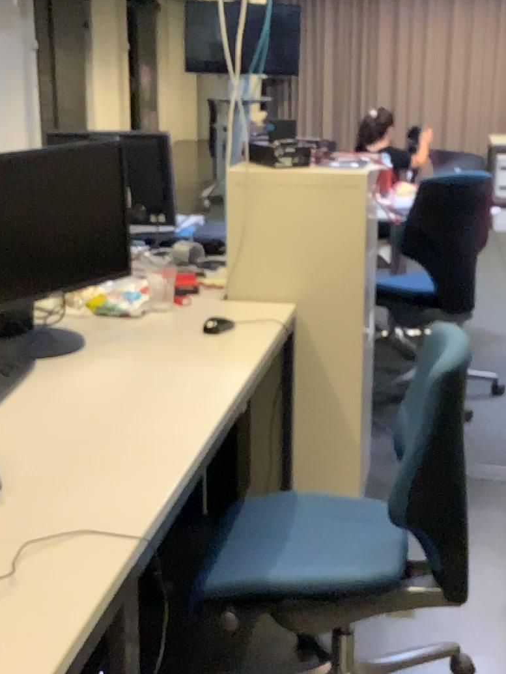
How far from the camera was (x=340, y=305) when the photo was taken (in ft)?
10.1

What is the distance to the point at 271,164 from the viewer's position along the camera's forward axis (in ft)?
10.3

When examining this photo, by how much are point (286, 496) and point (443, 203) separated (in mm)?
1976

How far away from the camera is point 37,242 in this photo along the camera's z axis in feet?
8.30

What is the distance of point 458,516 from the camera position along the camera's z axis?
2.11 metres

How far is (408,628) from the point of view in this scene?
2631 millimetres

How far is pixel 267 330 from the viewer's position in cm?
273

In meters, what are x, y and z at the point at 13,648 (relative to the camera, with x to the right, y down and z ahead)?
(-0.30, 0.38, 1.31)

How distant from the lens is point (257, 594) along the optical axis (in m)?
2.07

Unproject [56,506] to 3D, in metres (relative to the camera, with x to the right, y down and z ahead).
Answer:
(-0.32, 0.27, 1.71)

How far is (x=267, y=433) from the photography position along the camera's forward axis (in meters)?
3.13

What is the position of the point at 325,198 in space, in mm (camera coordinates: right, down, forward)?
(208, -395, 2988)

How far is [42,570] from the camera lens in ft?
4.92
